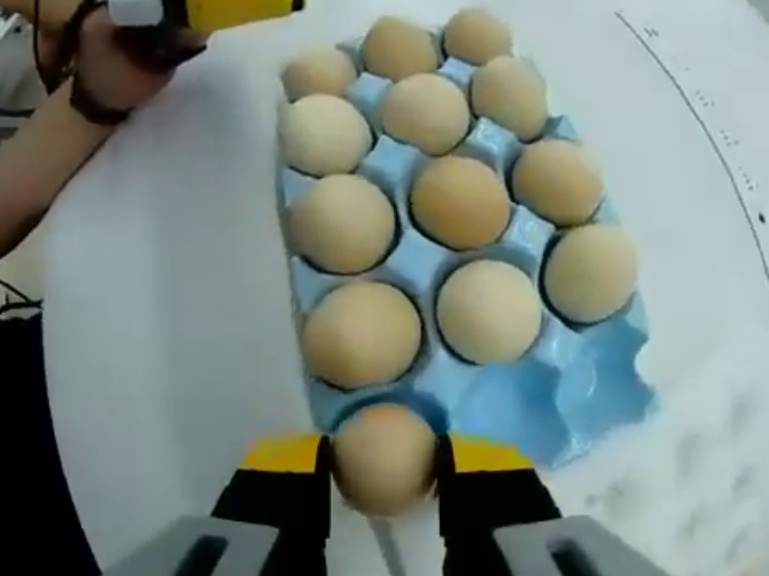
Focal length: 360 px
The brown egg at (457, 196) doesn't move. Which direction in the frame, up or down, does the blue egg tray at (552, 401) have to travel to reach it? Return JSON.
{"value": "up"}
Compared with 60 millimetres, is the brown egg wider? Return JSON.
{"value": false}
